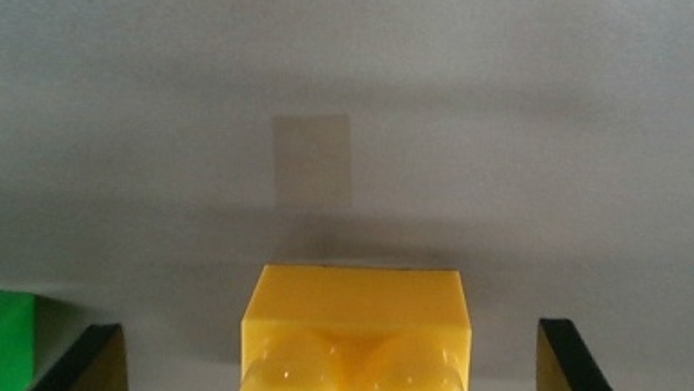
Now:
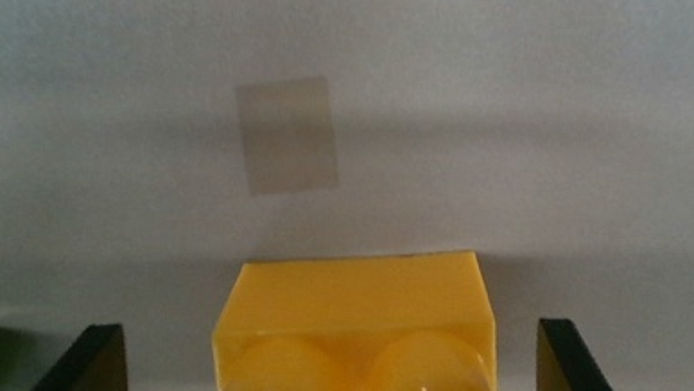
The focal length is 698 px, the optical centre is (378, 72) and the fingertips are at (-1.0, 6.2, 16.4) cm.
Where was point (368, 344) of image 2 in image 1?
[366, 340]
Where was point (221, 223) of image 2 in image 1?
[250, 227]
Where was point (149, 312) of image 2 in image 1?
[183, 297]
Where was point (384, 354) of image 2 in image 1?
[379, 349]
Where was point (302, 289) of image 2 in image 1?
[314, 290]
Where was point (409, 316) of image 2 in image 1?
[401, 320]
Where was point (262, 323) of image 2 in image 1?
[281, 315]
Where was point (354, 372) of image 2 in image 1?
[354, 361]
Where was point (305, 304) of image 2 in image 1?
[317, 302]
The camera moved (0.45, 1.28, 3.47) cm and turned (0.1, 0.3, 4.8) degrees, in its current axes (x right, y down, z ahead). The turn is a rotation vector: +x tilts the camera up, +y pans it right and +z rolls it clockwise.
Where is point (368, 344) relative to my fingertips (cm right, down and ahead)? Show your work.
Match in image 1: (366, 340)
Lens distortion: small, but there's too little parallax to triangulate reliably
Depth ~ 15.7 cm
Right of the camera = (x - centre x) * depth / focal length = (368 - 378) * 15.7 / 698 = -0.2 cm
Down from the camera = (y - centre y) * depth / focal length = (344 - 72) * 15.7 / 698 = 6.1 cm
From the fingertips = (right, down, depth) - fingertips = (-0.2, 6.1, 15.7) - (-1.0, 6.2, 16.4) = (0.8, -0.1, -0.7) cm
Would the fingertips close on that exact spot? yes
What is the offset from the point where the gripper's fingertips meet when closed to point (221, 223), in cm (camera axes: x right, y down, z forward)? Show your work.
Match in image 1: (250, 227)
Lens distortion: small
Corrected for the turn = (250, 227) rotated by (-0.1, -0.3, -4.8) degrees = (260, 239)
Disparity in x = 260 - 221 = 39 px
Pixels from centre = 260 - 378 = -118 px
Depth = (focal length * move right - pixels from centre * move ahead) / disparity = (698 * 0.45 - (-118) * 3.47) / 39 = (314.1 - (-409.46)) / 39 = 723.56 / 39 = 18.6 cm
Right of the camera = (x - centre x) * depth / focal length = (221 - 378) * 18.6 / 698 = -4.2 cm
Down from the camera = (y - centre y) * depth / focal length = (223 - 72) * 18.6 / 698 = 4.0 cm
From the fingertips = (right, down, depth) - fingertips = (-4.2, 4.0, 18.6) - (-1.0, 6.2, 16.4) = (-3.2, -2.2, 2.2) cm
Would the fingertips close on that exact spot? no
